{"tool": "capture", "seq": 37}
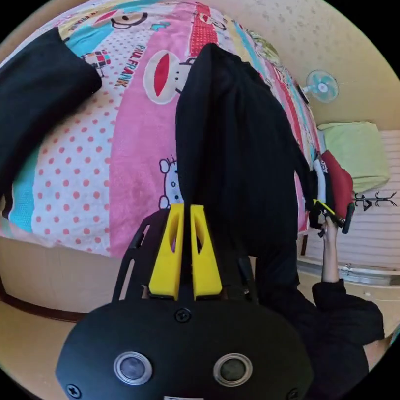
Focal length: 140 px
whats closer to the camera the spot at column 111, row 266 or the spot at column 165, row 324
spot at column 165, row 324
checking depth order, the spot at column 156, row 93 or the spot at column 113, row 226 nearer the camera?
spot at column 113, row 226
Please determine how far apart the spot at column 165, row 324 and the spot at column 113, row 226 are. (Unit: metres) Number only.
0.167
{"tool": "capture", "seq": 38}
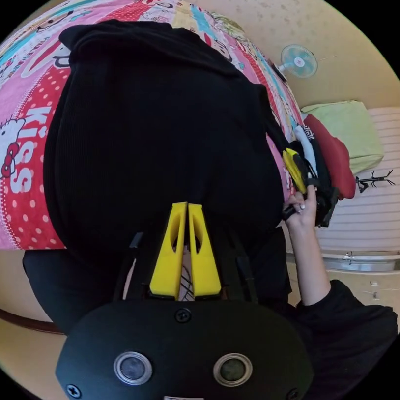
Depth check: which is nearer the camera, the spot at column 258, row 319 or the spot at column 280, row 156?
spot at column 258, row 319
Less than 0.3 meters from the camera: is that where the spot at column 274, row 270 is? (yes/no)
no
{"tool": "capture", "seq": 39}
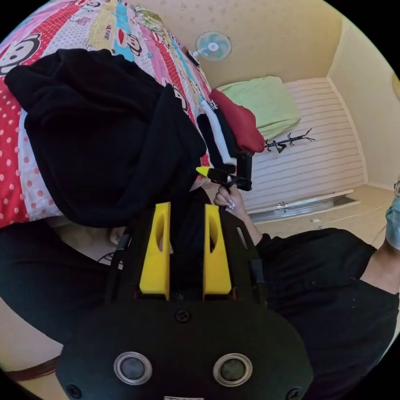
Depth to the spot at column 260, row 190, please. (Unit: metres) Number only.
2.634
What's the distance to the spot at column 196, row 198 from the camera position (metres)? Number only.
0.635
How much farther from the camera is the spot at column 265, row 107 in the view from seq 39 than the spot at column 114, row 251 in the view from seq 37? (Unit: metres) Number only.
1.736
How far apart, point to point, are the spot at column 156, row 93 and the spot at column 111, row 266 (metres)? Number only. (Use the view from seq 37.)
0.322
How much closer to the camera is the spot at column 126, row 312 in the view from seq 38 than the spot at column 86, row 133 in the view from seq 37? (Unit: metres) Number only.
0.107
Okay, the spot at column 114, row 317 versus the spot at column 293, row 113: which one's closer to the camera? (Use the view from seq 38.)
spot at column 114, row 317
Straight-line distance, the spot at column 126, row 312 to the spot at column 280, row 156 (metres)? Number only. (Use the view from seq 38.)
0.541
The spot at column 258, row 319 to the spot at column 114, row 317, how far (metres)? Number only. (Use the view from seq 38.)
0.060
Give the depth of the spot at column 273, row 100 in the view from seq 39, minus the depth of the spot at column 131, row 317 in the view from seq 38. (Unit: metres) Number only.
1.808
